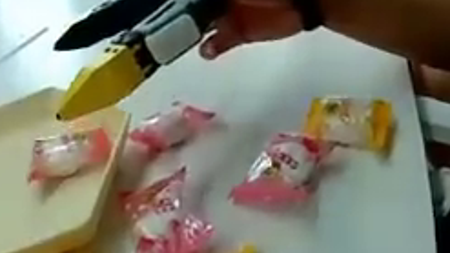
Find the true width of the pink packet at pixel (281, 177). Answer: 39 millimeters
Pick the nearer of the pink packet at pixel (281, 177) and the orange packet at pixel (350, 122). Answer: The pink packet
